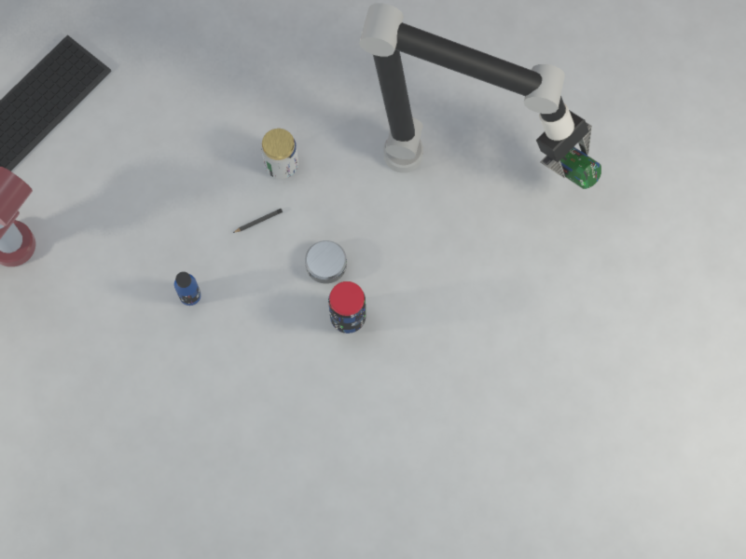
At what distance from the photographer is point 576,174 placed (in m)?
2.609

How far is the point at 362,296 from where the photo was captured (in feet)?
8.431

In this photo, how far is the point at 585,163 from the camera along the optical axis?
260.4cm

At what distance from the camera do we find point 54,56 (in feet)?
9.391

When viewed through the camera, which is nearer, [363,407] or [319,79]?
[363,407]

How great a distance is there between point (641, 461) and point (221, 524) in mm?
827

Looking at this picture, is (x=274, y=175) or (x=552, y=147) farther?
(x=274, y=175)

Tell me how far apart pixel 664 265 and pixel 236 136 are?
0.936 meters

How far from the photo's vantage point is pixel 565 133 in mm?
2526

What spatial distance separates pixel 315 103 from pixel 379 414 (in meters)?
0.692

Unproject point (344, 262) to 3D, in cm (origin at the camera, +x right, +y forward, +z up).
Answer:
(-5.8, 269.5, 3.5)

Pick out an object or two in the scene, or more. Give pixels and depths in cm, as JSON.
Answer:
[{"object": "jar", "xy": [347, 306], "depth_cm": 256.3}, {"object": "bottle", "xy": [186, 289], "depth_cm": 262.1}]

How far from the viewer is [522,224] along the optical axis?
275.8cm

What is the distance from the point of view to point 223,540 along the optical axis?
8.373ft

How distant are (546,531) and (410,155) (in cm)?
79.9

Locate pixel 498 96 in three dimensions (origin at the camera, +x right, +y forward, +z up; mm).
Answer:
(270, 2852, 394)

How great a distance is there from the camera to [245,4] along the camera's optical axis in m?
2.923
